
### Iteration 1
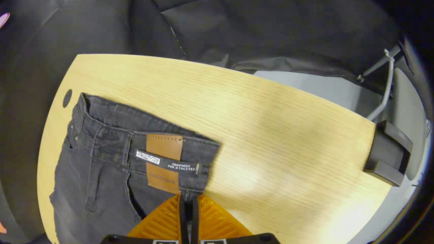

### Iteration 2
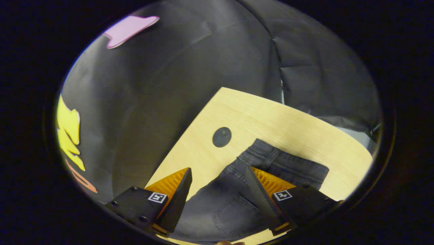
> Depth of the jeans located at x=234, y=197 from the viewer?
14.5 cm

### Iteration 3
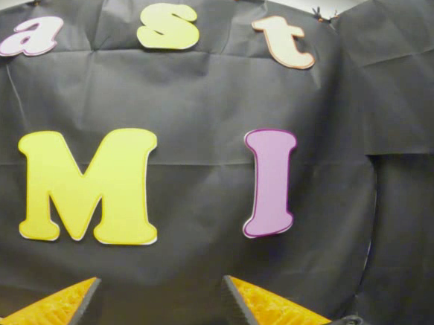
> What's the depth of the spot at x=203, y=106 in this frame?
66.3 cm
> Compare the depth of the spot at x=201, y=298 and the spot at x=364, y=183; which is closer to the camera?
the spot at x=201, y=298
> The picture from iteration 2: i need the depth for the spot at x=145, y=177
33.6 cm
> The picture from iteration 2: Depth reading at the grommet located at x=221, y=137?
24.5 cm

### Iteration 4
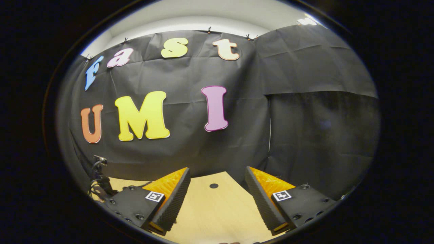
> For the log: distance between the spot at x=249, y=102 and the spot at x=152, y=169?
88.8 cm
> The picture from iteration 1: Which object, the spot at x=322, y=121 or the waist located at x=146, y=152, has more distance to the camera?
the waist located at x=146, y=152
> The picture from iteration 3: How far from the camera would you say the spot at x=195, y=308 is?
56.0 cm
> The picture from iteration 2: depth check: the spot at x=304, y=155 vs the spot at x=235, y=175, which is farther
the spot at x=235, y=175
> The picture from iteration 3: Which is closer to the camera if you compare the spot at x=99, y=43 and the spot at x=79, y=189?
the spot at x=79, y=189
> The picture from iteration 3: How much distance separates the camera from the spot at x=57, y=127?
52.9 cm
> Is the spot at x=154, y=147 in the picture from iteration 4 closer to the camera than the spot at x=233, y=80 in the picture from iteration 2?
no
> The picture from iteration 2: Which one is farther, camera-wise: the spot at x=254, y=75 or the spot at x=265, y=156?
the spot at x=254, y=75
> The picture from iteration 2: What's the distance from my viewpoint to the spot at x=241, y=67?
35.2 cm
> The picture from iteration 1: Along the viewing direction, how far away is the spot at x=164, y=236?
6.8 cm
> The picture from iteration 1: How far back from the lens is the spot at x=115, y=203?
14.3 cm
